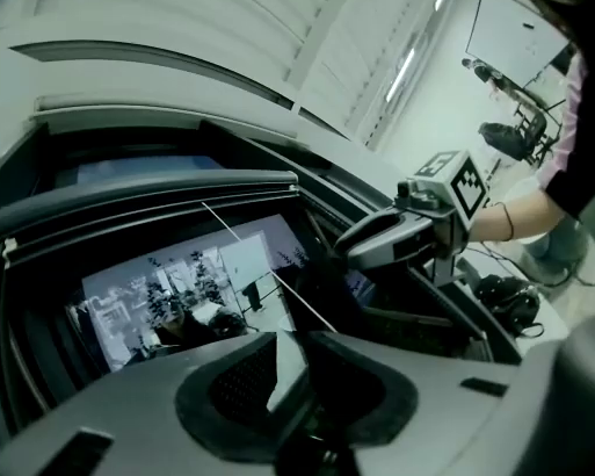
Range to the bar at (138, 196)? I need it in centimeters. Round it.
Around 21cm.
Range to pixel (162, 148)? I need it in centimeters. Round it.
Around 68cm.
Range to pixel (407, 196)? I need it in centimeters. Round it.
Around 20cm.
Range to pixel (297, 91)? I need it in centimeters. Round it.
Around 128cm.
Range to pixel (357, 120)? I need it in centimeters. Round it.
Around 251cm.
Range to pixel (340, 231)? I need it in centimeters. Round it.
Around 49cm.
